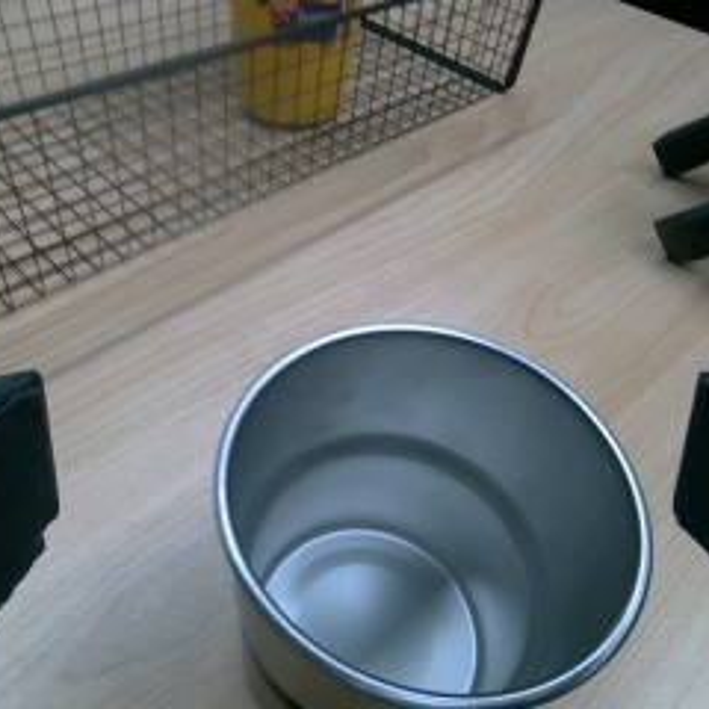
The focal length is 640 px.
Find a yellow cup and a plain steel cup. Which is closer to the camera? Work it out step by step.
Yellow cup: at (290, 72), depth ≈ 32.9 cm
Plain steel cup: at (432, 518), depth ≈ 17.9 cm
Comparison: 17.9 < 32.9
Closer to the camera: plain steel cup
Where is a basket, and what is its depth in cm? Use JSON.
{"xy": [90, 87], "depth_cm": 21.3}
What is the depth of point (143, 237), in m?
0.287
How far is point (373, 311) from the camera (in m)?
0.267
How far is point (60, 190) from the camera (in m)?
0.306
